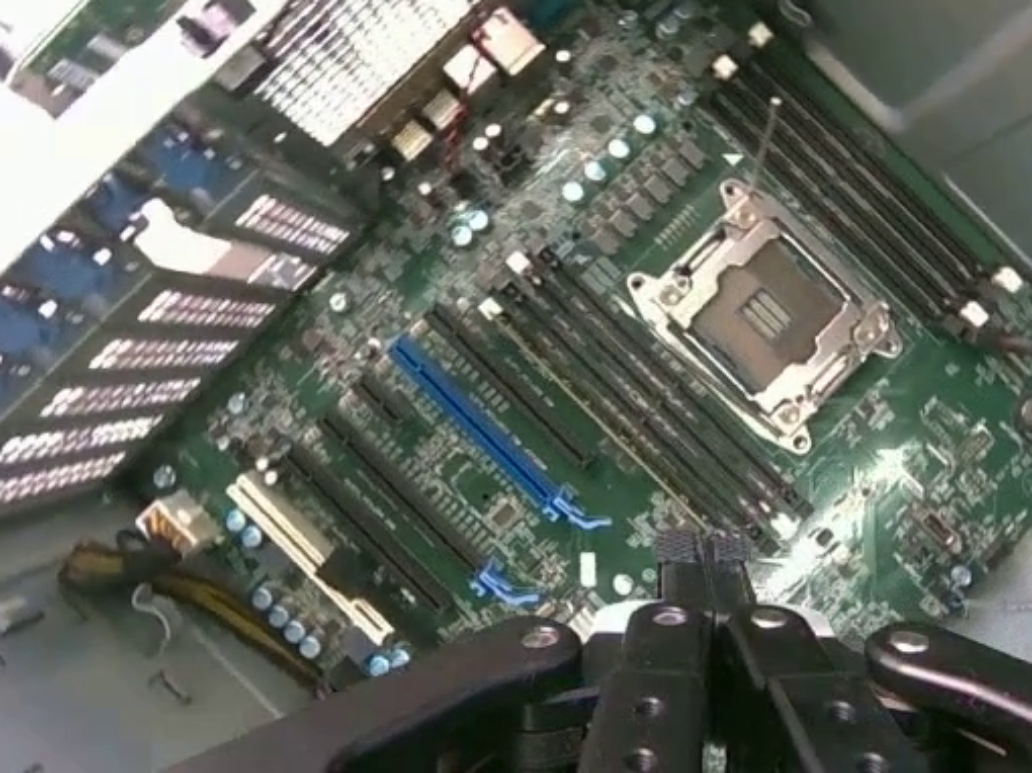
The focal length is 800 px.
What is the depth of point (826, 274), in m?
0.332
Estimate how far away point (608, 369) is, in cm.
33.1
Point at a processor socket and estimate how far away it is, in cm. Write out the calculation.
Pixel: (761, 308)
Edges: (694, 245), (839, 383)
Size in pixels = sqrt((839 - 694)**2 + (383 - 245)**2) = 200 px
Actual size ~ 8.3 cm
Depth = focal length * actual size / size in pixels = 800 * 8.3 / 200 = 33.2 cm
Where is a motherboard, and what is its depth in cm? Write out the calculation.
Pixel: (652, 296)
Edges: (361, 673), (891, 143)
Size in pixels = sqrt((891 - 361)**2 + (673 - 143)**2) = 750 px
Actual size ~ 30.9 cm
Depth = focal length * actual size / size in pixels = 800 * 30.9 / 750 = 33.0 cm
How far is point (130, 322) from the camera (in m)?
0.233
